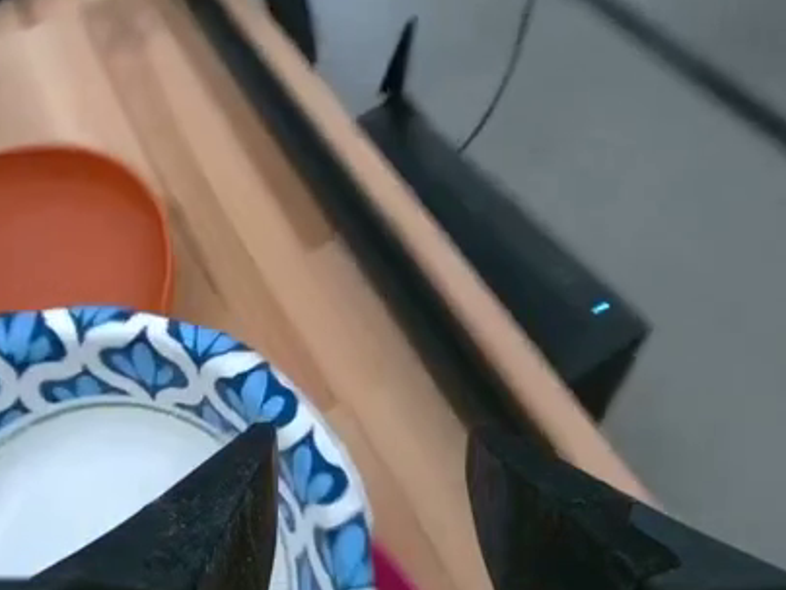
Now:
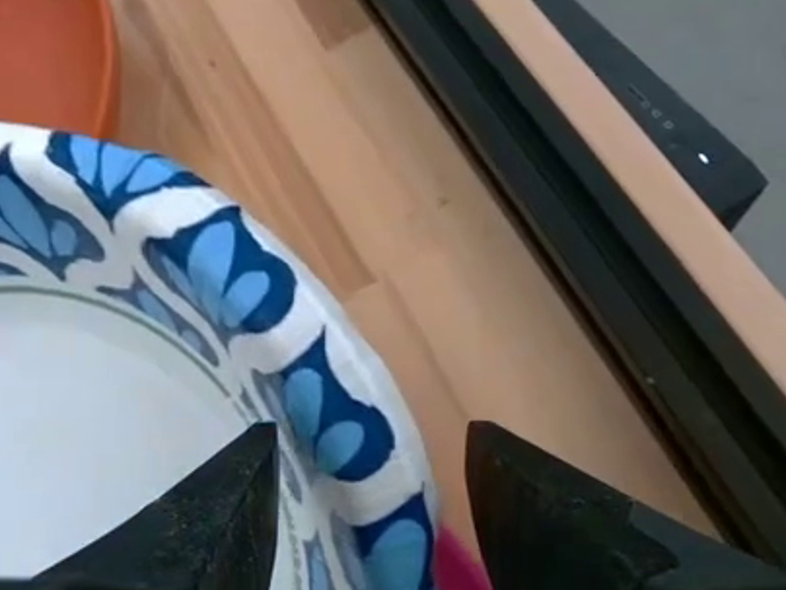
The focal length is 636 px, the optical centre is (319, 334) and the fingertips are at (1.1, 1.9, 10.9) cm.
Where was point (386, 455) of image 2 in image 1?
[345, 491]
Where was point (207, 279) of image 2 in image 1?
[251, 401]
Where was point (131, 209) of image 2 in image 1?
[211, 362]
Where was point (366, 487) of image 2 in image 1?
[334, 509]
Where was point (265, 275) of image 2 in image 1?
[282, 399]
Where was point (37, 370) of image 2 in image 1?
[125, 456]
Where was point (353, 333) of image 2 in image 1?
[329, 430]
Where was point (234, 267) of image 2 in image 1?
[266, 394]
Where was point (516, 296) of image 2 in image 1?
[429, 416]
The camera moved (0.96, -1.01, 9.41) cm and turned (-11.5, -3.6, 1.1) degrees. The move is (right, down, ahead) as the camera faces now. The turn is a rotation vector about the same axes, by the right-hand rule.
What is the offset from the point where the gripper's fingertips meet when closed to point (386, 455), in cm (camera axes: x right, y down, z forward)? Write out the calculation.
Match in image 1: (345, 491)
Lens distortion: small
Corrected for the turn = (345, 491) rotated by (11.5, 3.6, -1.1) degrees = (386, 360)
Disparity in y = 360 - 455 = -95 px
Pixels from centre = 360 - 334 = 26 px
Depth = (focal length * move down - pixels from centre * move ahead) / disparity = (636 * (-1.01) - 26 * 9.41) / (-95) = (-642.36 - 244.66) / (-95) = -887.02 / (-95) = 9.3 cm
Right of the camera = (x - centre x) * depth / focal length = (386 - 319) * 9.3 / 636 = 1.0 cm
Down from the camera = (y - centre y) * depth / focal length = (455 - 334) * 9.3 / 636 = 1.8 cm
Offset = (right, down, depth) - fingertips = (1.0, 1.8, 9.3) - (1.1, 1.9, 10.9) = (-0.1, -0.1, -1.6) cm
Between the fingers? yes
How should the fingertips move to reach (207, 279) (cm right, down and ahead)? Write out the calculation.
Match in image 1: (251, 401)
Lens distortion: small
Corrected for the turn = (251, 401) rotated by (11.5, 3.6, -1.1) degrees = (291, 274)
Disparity in x = 291 - 207 = 84 px
Pixels from centre = 291 - 319 = -28 px
Depth = (focal length * move right - pixels from centre * move ahead) / disparity = (636 * 0.96 - (-28) * 9.41) / 84 = (610.56 - (-263.48)) / 84 = 874.04 / 84 = 10.4 cm
Right of the camera = (x - centre x) * depth / focal length = (207 - 319) * 10.4 / 636 = -1.8 cm
Down from the camera = (y - centre y) * depth / focal length = (279 - 334) * 10.4 / 636 = -0.9 cm
Offset = (right, down, depth) - fingertips = (-1.8, -0.9, 10.4) - (1.1, 1.9, 10.9) = (-2.9, -2.8, -0.5) cm
Between the fingers? no
